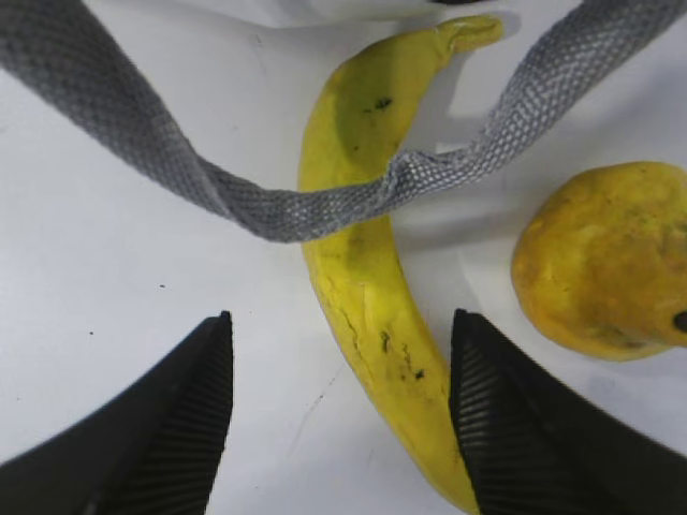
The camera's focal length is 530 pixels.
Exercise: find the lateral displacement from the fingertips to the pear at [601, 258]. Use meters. Just about 0.081 meters to the right.
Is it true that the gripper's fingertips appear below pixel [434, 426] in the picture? No.
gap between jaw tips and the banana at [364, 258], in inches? The gap is 2.3 inches.
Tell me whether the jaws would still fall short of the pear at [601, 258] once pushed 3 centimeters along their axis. yes
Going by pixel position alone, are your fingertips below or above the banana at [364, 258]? The fingertips appear below the banana at [364, 258] in the photo.
